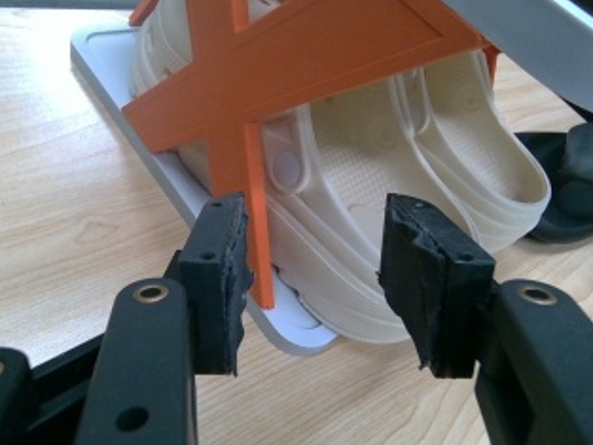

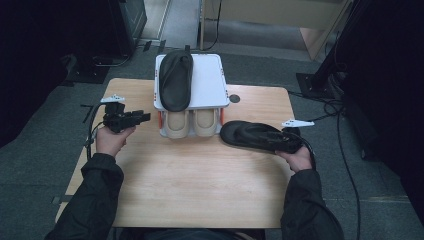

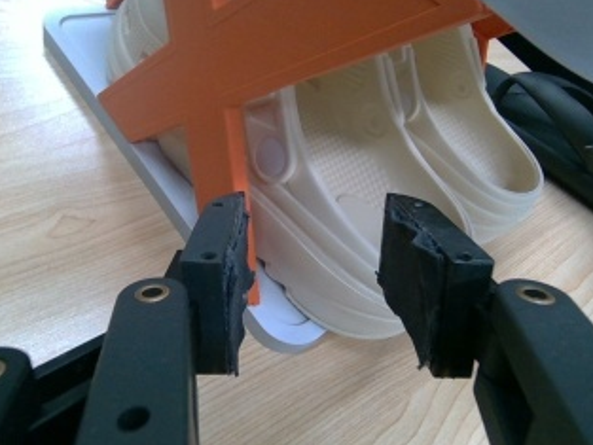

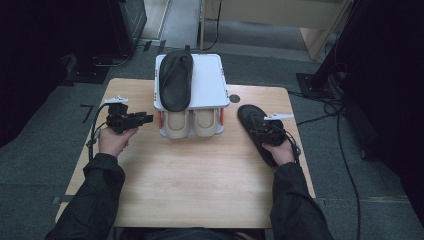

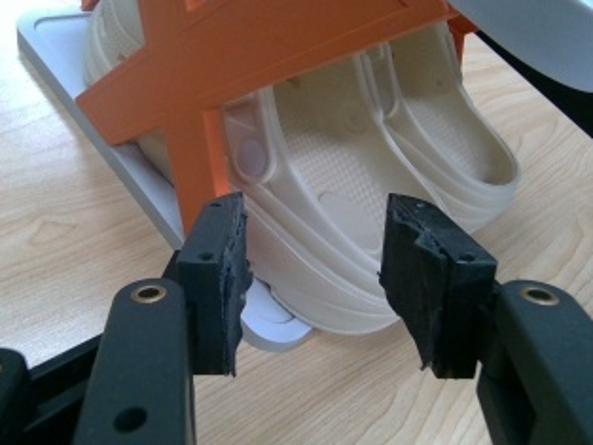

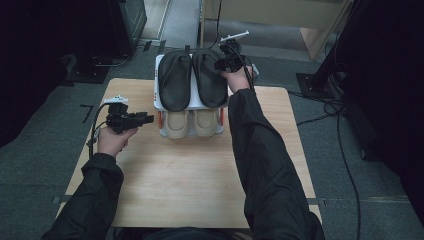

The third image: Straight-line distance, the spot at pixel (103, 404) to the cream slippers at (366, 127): 20.2 cm.
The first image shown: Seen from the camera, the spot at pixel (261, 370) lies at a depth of 19.4 cm.
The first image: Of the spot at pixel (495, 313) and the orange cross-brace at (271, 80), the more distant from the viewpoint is the orange cross-brace at (271, 80).
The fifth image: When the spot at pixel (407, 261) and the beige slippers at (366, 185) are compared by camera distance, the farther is the beige slippers at (366, 185).
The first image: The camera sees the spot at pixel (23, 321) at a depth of 16.6 cm.
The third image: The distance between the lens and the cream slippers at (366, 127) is 22.7 cm.
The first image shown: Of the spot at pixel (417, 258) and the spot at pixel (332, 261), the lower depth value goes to the spot at pixel (417, 258).
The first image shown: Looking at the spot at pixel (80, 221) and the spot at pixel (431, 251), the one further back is the spot at pixel (80, 221).
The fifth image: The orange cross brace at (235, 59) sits 12.8 cm from the camera.
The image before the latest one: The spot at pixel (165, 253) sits 20.5 cm from the camera.
